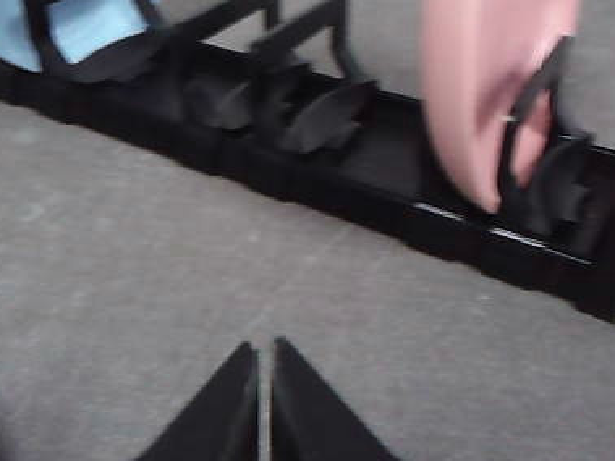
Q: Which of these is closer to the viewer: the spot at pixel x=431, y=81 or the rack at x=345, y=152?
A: The spot at pixel x=431, y=81 is nearer.
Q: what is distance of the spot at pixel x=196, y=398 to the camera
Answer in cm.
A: Maybe 10.1 centimeters.
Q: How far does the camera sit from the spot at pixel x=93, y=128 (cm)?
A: I'd estimate 42.4 centimeters.
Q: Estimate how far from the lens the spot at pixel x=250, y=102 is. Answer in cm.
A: It's 36.5 centimeters away.
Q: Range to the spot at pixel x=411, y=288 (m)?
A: I'd estimate 0.329 meters.
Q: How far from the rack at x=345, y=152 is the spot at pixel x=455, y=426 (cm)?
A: Roughly 18.4 centimeters.
